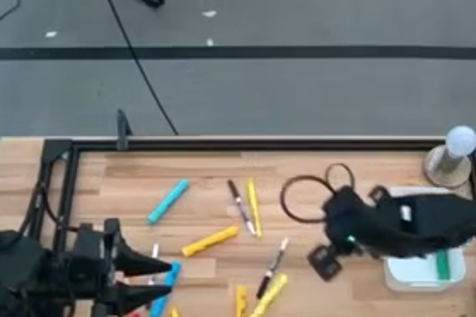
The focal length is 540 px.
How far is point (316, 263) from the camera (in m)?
0.84
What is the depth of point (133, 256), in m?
0.74
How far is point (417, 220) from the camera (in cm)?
72.6
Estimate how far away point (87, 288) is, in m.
0.70
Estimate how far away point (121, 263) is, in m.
0.76
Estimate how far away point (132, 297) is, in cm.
71.5
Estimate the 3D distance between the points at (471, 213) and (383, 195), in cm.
19.9
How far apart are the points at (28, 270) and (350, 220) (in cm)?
41.0
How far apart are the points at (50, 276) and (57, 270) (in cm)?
1.2
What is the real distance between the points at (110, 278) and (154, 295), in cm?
6.5
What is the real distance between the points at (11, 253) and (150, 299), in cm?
18.3
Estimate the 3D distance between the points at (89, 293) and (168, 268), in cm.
10.9
